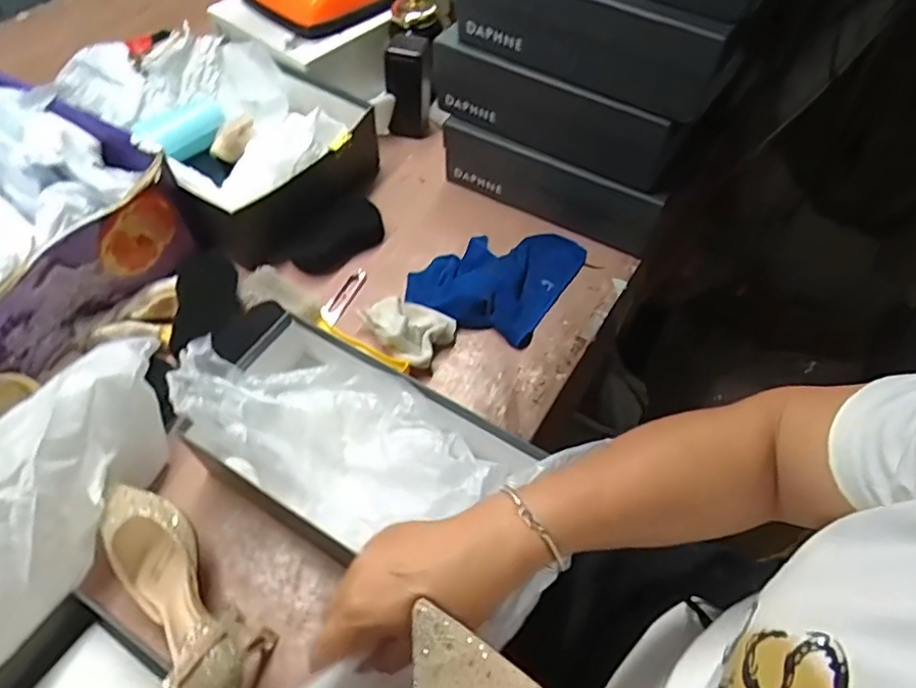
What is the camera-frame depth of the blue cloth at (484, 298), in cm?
76.5
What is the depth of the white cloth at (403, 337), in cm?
70.7
